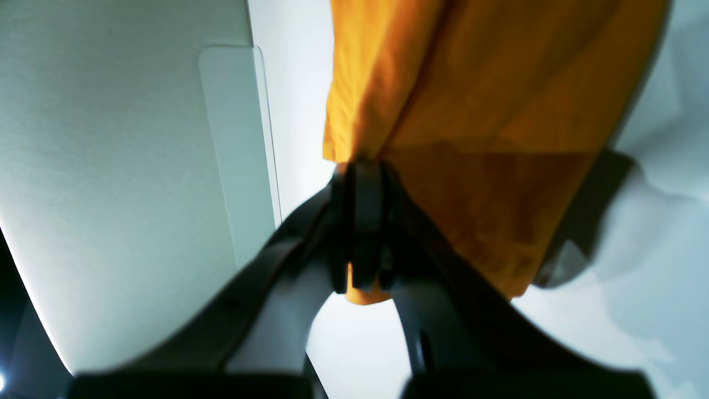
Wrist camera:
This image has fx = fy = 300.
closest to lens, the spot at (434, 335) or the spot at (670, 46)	the spot at (434, 335)
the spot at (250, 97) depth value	58.4 centimetres
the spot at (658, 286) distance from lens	12.7 centimetres
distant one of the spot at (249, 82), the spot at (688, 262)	the spot at (249, 82)
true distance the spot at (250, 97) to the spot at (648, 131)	59.8 centimetres
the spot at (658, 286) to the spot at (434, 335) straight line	12.3 centimetres
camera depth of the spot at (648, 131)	11.5 centimetres
